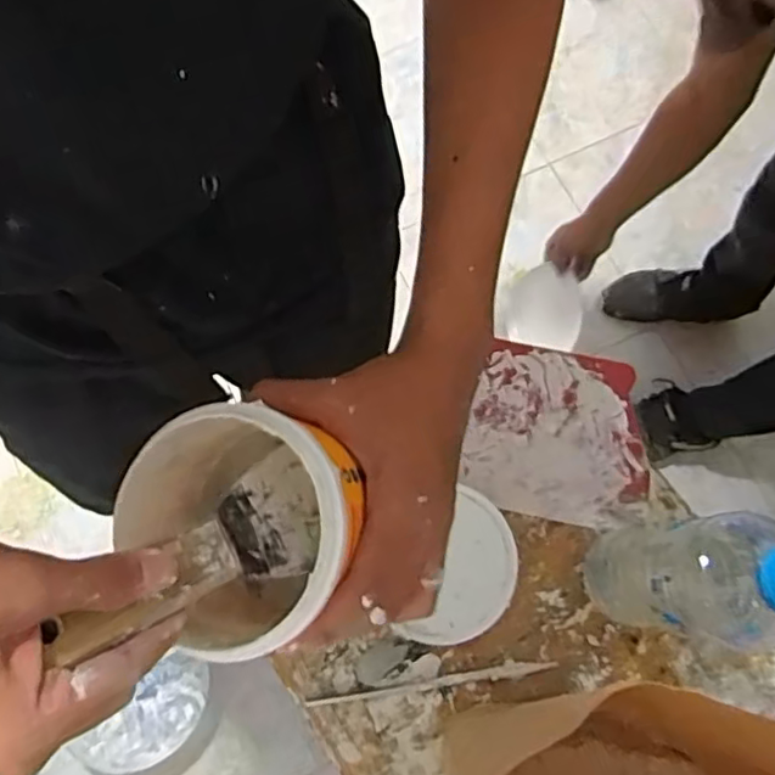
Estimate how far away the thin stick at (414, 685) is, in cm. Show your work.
Edges: (303, 699), (559, 665)
Actual size ≈ 18.2 cm
Size in the image = sqrt((559 - 303)^2 + (699 - 665)^2) = 258 px
Focal length ≈ 730 px
Distance = focal length * actual size / size in the image = 730 * 18.2 / 258 = 51.5 cm
